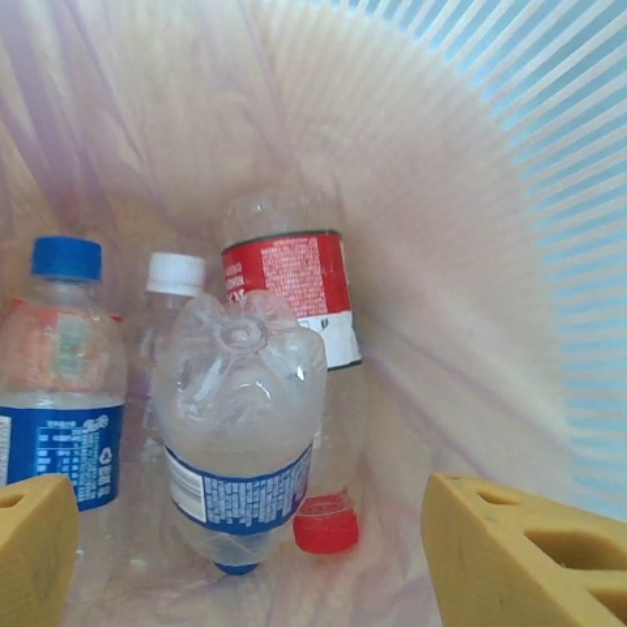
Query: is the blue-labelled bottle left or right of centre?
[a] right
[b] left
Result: [b]
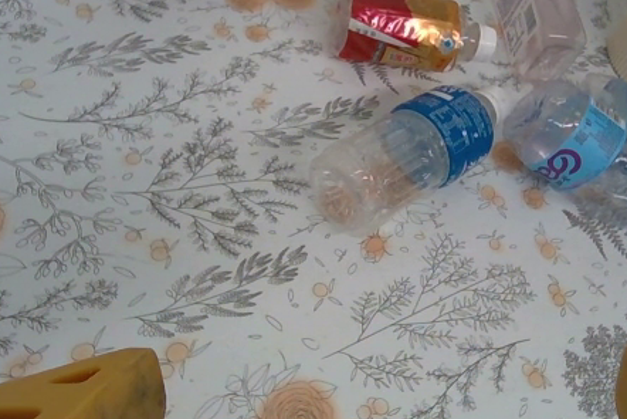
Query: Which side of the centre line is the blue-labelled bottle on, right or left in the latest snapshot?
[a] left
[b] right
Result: [b]
